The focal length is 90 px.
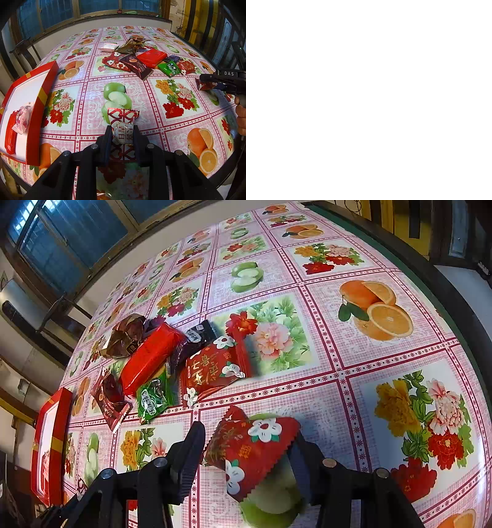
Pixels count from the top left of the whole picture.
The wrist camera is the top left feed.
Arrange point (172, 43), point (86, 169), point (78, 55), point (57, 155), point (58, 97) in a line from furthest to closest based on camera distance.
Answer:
point (172, 43) > point (78, 55) > point (58, 97) > point (57, 155) > point (86, 169)

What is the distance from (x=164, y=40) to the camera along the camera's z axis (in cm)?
37.8

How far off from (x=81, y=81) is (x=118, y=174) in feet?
0.621

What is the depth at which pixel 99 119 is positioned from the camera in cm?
14.0

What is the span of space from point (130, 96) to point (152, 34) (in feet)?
1.654

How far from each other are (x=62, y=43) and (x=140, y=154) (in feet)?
2.156

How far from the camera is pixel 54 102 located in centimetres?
16.0

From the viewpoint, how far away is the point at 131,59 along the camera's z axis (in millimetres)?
194

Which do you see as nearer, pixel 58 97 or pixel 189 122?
pixel 189 122

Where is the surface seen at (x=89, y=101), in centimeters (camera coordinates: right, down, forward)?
(-5.8, -0.3, 15.9)

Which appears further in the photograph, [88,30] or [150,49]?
[88,30]

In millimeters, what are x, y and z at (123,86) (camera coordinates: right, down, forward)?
(3, -33, 179)

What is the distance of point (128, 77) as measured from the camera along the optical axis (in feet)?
0.634

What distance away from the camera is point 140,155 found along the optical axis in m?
0.069

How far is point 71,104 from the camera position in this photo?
15.7 centimetres

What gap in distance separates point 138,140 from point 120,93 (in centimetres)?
9.8

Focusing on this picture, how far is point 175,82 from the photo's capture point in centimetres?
18.8
